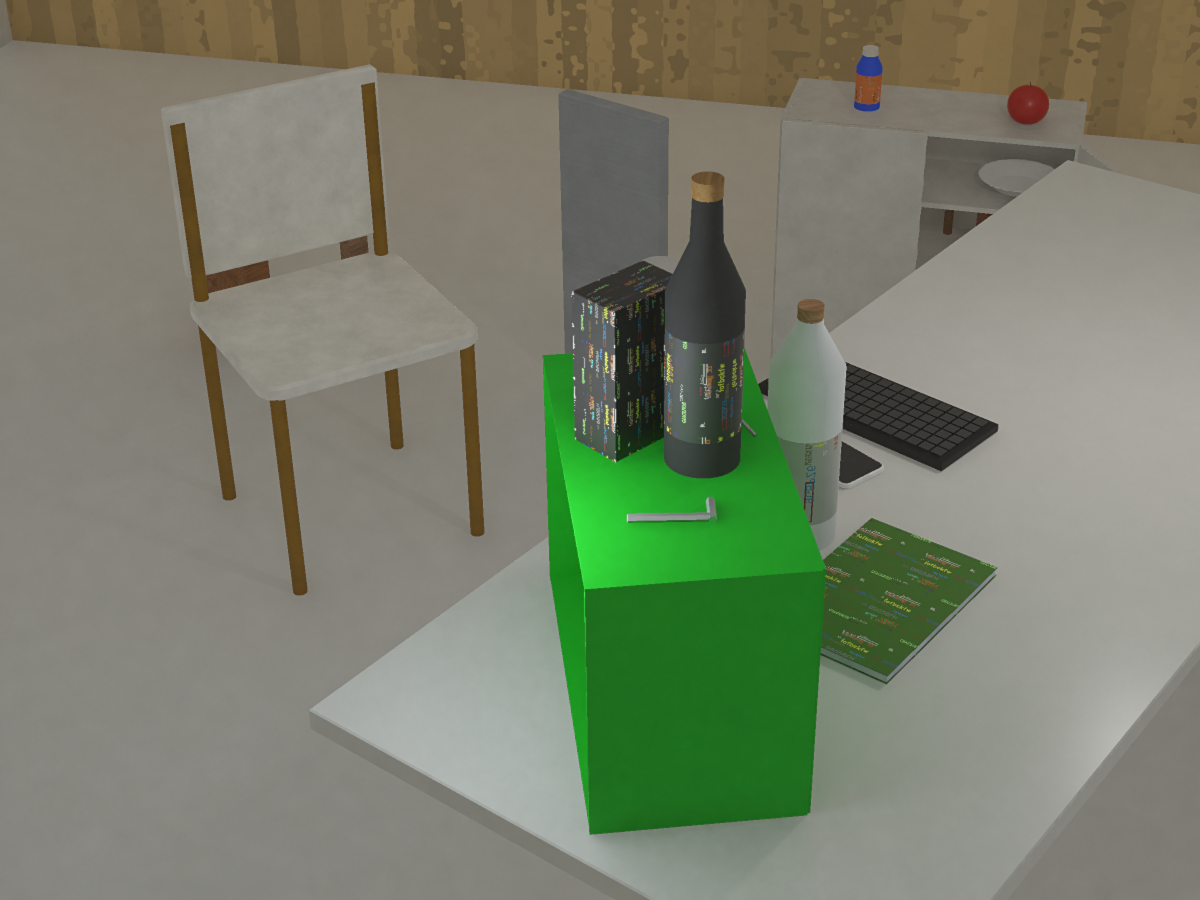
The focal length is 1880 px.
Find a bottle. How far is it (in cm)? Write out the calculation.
Pixel: (704, 345)
Edge pixels: (665, 324), (744, 325)
Apparent span = √((744 − 665)² + (325 − 324)²) = 79 px
Physical span ≈ 7.4 cm
Depth = focal length × physical span / apparent span = 1880 × 7.4 / 79 = 176.1 cm
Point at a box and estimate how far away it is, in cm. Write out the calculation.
Pixel: (620, 360)
Edge pixels: (613, 460), (622, 269)
Apparent span = √((622 − 613)² + (460 − 269)²) = 191 px
Physical span ≈ 18.8 cm
Depth = focal length × physical span / apparent span = 1880 × 18.8 / 191 = 185.0 cm
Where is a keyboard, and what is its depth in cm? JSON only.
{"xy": [908, 419], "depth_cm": 246.0}
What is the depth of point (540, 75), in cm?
576.4
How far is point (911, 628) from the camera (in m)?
2.09
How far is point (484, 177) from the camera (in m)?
5.21
